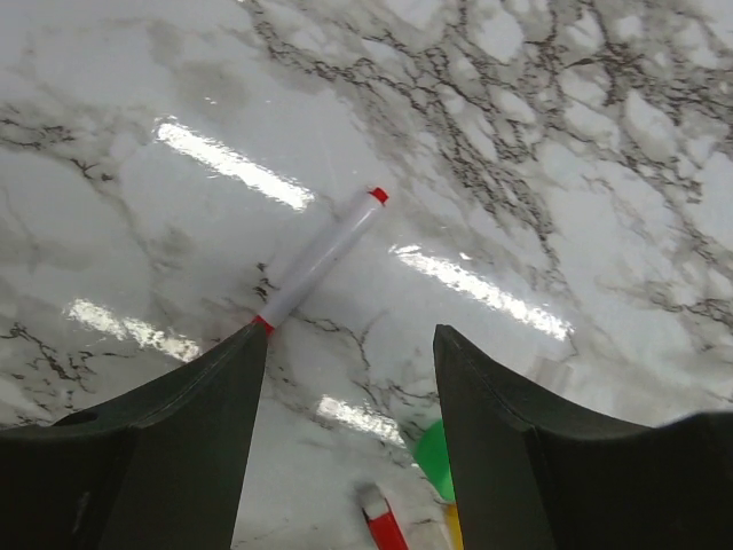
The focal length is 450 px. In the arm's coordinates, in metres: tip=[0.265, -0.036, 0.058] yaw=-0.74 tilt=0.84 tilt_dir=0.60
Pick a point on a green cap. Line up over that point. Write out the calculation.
Green cap: pixel (431, 452)
Where the gripper would land: (329, 318)
Gap right in the image ≈ 0.043 m
Gap up in the image ≈ -0.059 m
Image right, in the arm's axes = (cos(yaw), sin(yaw)) = (cos(-0.74), sin(-0.74)) = (0.738, -0.674)
Image up, in the arm's axes = (-sin(yaw), cos(yaw)) = (0.674, 0.738)
Move = gap right · image right + gap up · image up = 0.043 · (0.738, -0.674) + (-0.059) · (0.674, 0.738) = (-0.008, -0.073) m
New position = tip + move = (0.265, -0.036) + (-0.008, -0.073) = (0.257, -0.109) m
Distance to move = √((-0.008)² + (-0.073)²) = 0.073 m
Lined up to begin with (within 0.02 m)? 0.073 ≥ 0.02, so no
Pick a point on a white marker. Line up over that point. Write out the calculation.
White marker: pixel (335, 241)
Where the gripper would land: (329, 318)
Gap right in the image ≈ 0.003 m
Gap up in the image ≈ 0.032 m
Image right, in the arm's axes = (cos(yaw), sin(yaw)) = (cos(-0.74), sin(-0.74)) = (0.738, -0.674)
Image up, in the arm's axes = (-sin(yaw), cos(yaw)) = (0.674, 0.738)
Move = gap right · image right + gap up · image up = 0.003 · (0.738, -0.674) + 0.032 · (0.674, 0.738) = (0.024, 0.022) m
New position = tip + move = (0.265, -0.036) + (0.024, 0.022) = (0.289, -0.014) m
Distance to move = √(0.024² + 0.022²) = 0.033 m
Lined up to begin with (within 0.02 m)? 0.033 ≥ 0.02, so no
